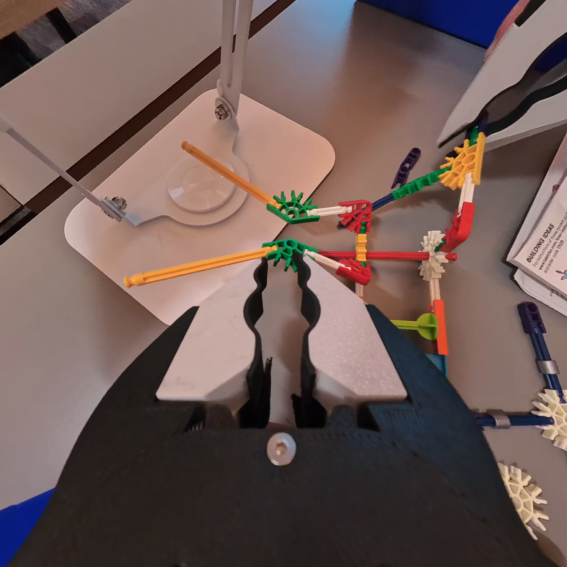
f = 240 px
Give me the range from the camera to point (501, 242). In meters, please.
0.203
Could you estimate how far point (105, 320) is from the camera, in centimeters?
19.1
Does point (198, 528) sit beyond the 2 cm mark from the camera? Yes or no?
yes
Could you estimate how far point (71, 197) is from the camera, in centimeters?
22.6
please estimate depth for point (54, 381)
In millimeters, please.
178
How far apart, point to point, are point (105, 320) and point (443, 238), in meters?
0.259
